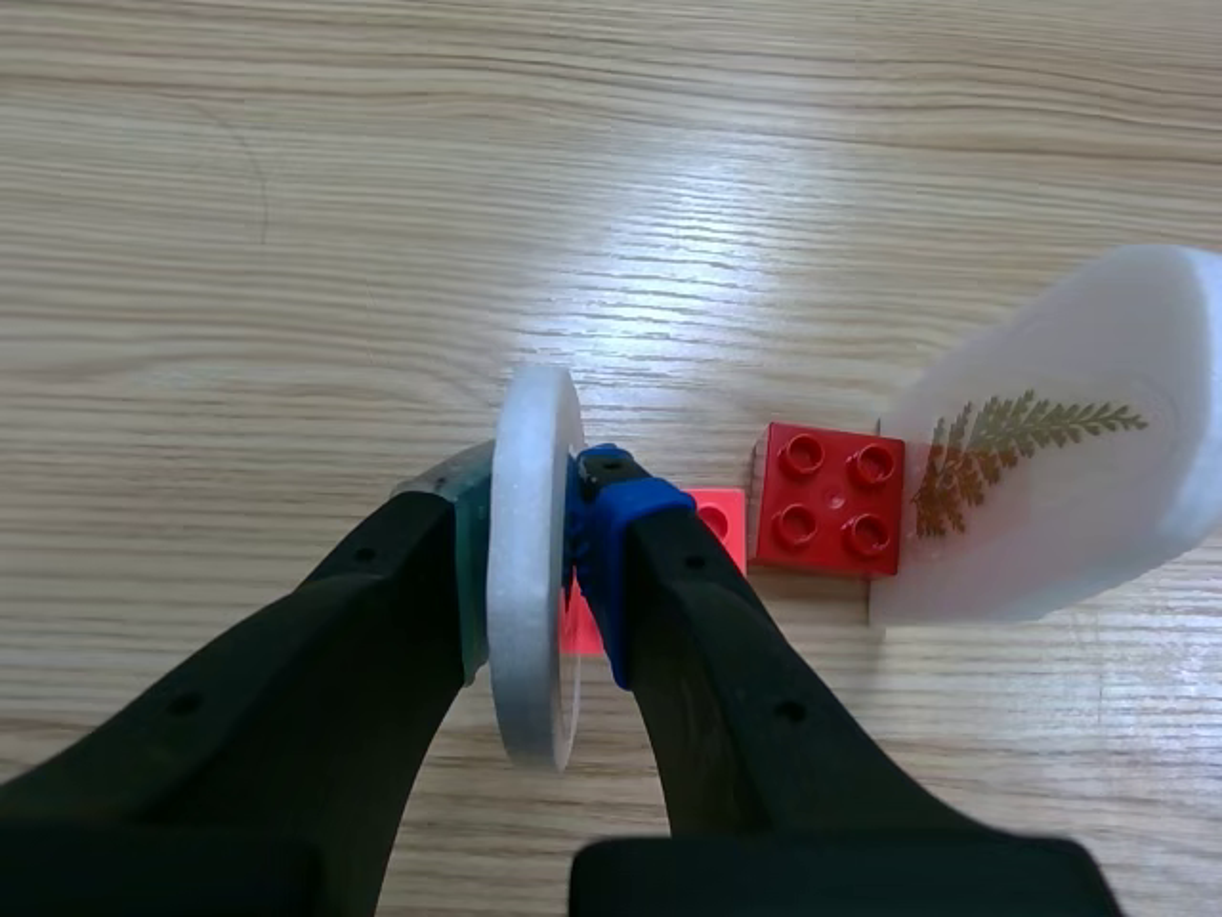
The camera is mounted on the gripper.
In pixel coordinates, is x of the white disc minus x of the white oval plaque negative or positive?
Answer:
negative
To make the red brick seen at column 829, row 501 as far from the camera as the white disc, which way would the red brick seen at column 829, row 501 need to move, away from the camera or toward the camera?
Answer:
toward the camera
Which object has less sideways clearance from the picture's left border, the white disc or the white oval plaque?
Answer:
the white disc
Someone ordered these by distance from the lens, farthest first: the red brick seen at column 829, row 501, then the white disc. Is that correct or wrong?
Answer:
correct
